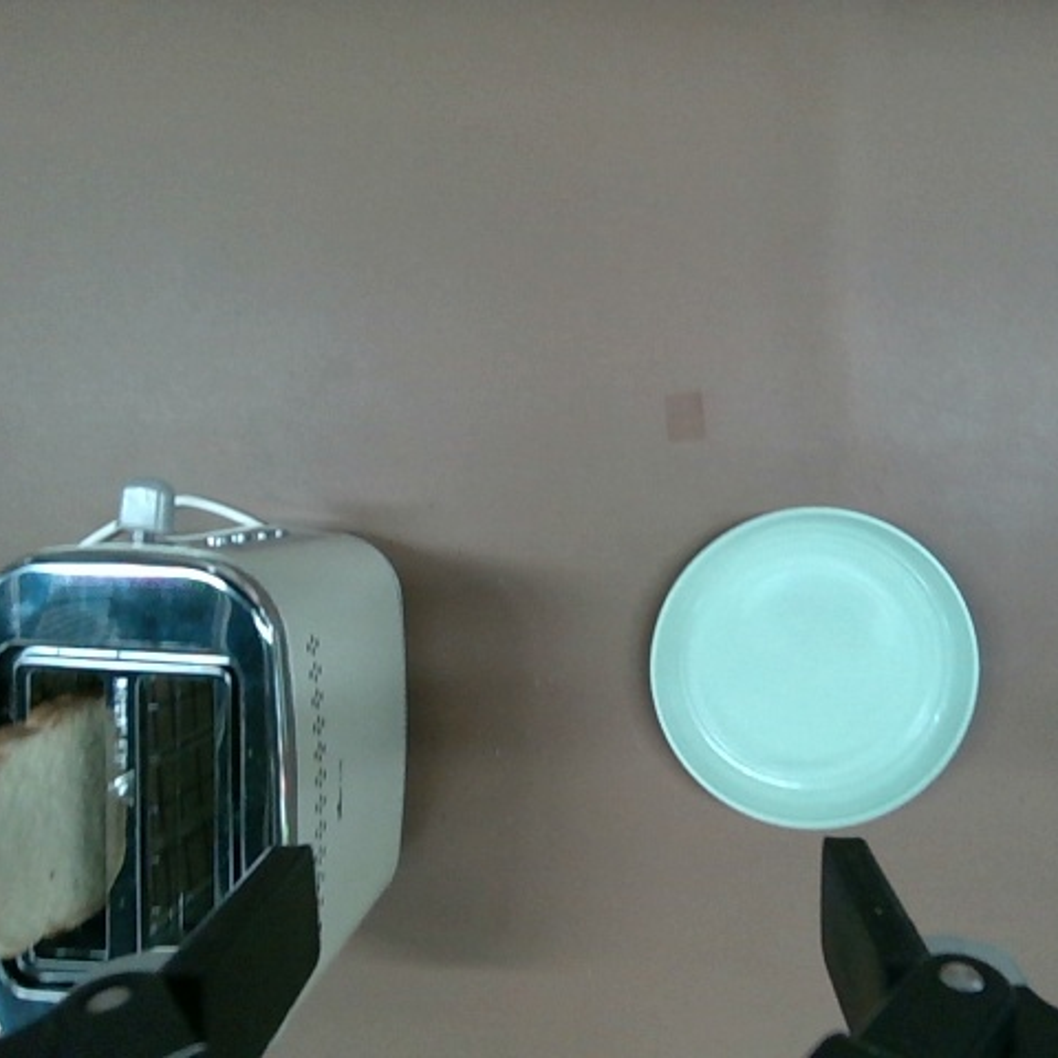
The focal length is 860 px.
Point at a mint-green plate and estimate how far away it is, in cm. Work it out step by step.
Position in the image: (814, 651)
Opposite edges: (651, 667), (977, 667)
Apparent size = 977 - 651 = 326 px
Physical size ≈ 20.0 cm
Distance = focal length * physical size / apparent size = 860 * 20.0 / 326 = 52.8 cm
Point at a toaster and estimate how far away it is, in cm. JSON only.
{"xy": [241, 649], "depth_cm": 37.8}
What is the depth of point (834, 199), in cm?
52.8
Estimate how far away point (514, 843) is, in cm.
56.9
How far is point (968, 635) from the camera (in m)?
0.520
